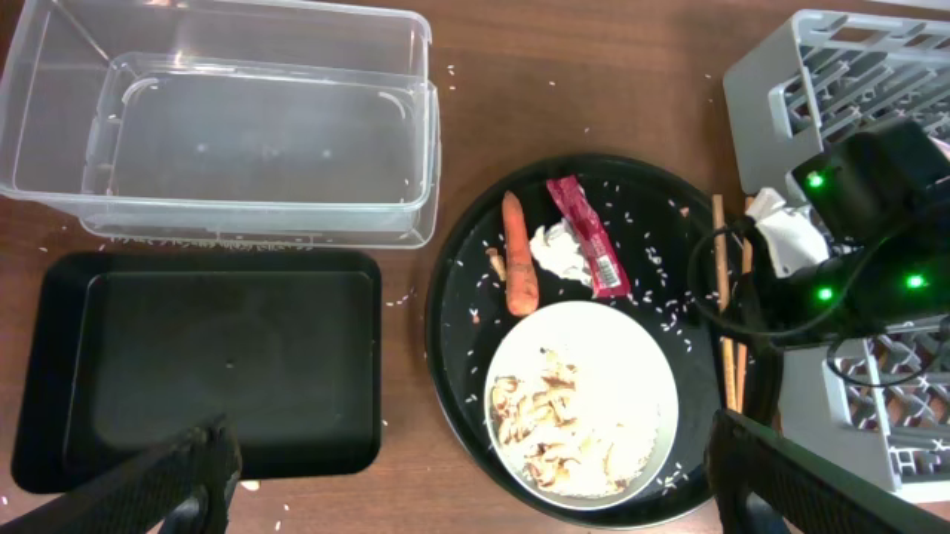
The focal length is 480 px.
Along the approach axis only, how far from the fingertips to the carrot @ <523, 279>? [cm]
around 33.4 cm
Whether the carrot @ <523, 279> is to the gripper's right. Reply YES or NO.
YES
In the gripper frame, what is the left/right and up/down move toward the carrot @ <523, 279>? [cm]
right by 4.4 cm, down by 13.9 cm
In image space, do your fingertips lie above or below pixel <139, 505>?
above
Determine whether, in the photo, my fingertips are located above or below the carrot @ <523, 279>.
below
